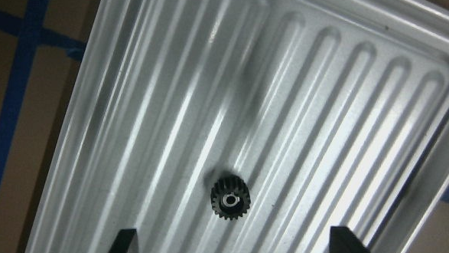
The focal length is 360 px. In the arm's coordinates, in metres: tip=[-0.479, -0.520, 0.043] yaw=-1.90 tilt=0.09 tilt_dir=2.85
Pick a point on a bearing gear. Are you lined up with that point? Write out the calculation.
Bearing gear: at (230, 195)
Spot straight below the gripper: (227, 203)
Error right in the picture ≈ 0.002 m
Error up in the picture ≈ 0.005 m
Picture right, in the arm's axes = (cos(yaw), sin(yaw)) = (cos(-1.90), sin(-1.90)) = (-0.323, -0.946)
Picture up, in the arm's axes = (-sin(yaw), cos(yaw)) = (0.946, -0.323)
Move = error right · picture right + error up · picture up = 0.002 · (-0.323, -0.946) + 0.005 · (0.946, -0.323) = (0.004, -0.004) m
New position = tip + move = (-0.479, -0.520) + (0.004, -0.004) = (-0.475, -0.524) m
Length of the move = √(0.004² + (-0.004)²) = 0.006 m
Lined up (within 0.02 m)? 0.006 < 0.02, so yes
